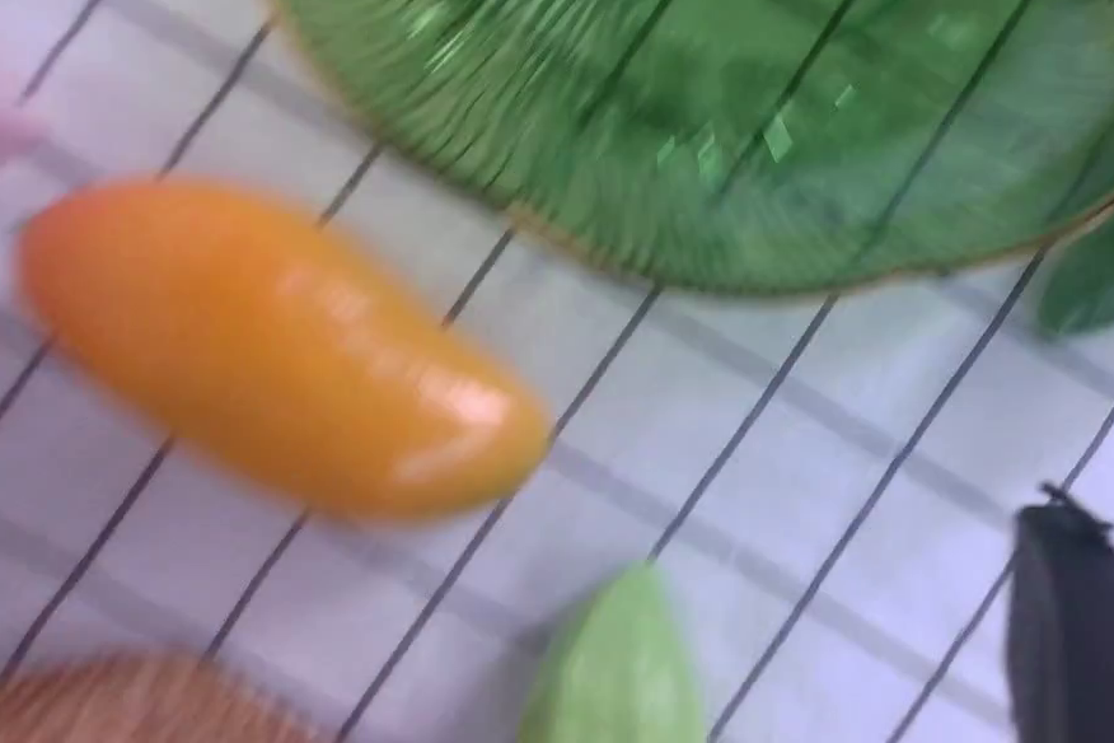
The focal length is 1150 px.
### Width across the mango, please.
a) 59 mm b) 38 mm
a)

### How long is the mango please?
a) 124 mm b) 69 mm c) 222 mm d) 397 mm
a)

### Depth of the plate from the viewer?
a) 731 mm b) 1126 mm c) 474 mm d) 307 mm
d)

